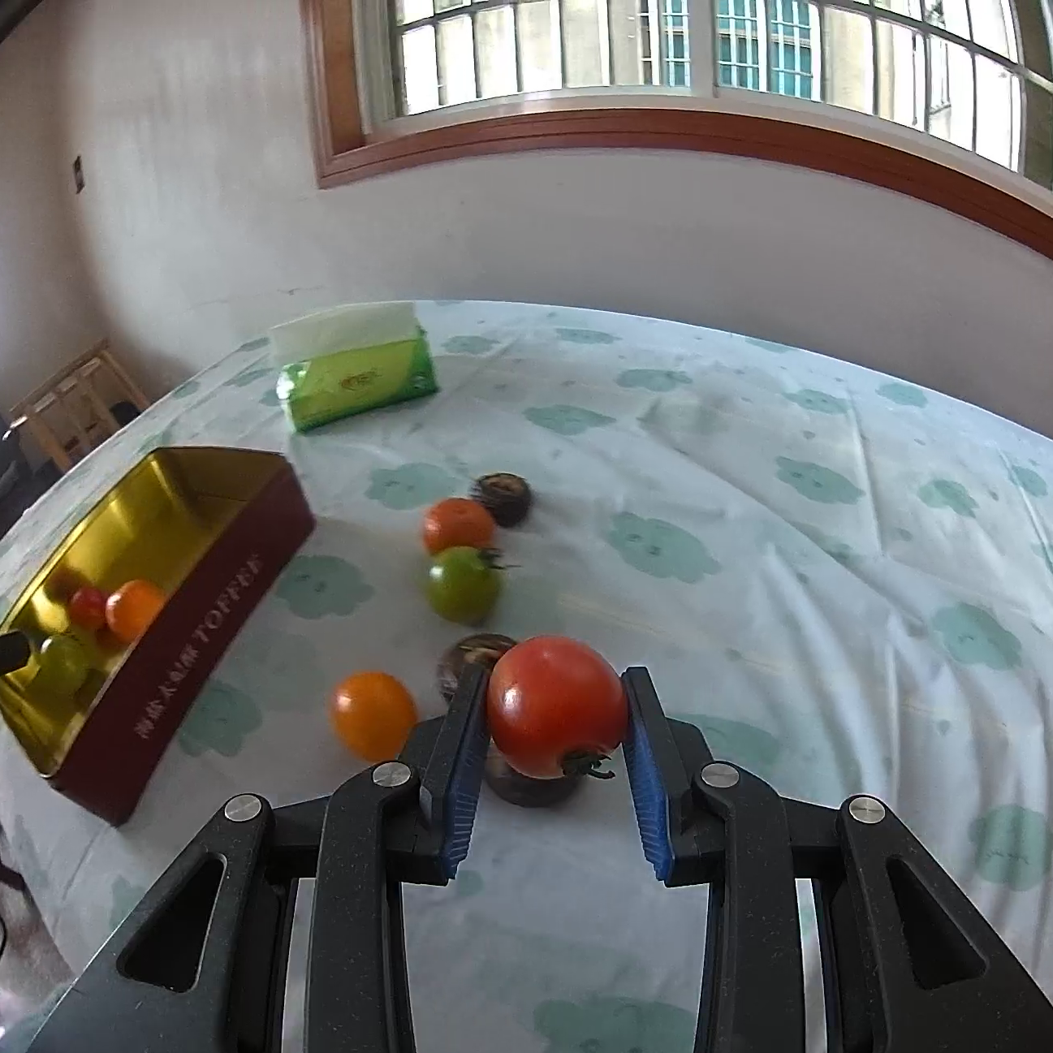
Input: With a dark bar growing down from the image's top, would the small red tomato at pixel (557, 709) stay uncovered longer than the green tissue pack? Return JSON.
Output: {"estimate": "yes"}
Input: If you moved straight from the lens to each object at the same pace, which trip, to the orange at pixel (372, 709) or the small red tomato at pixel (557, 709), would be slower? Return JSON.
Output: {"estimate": "the orange"}
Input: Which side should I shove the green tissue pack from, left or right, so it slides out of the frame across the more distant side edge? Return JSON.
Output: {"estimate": "left"}
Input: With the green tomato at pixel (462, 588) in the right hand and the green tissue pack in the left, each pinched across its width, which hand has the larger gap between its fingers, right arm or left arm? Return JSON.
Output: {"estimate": "left arm"}
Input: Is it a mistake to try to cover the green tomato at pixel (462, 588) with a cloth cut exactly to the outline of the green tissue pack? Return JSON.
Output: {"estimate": "no"}
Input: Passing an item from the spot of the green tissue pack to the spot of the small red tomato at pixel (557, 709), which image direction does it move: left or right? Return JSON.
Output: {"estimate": "right"}
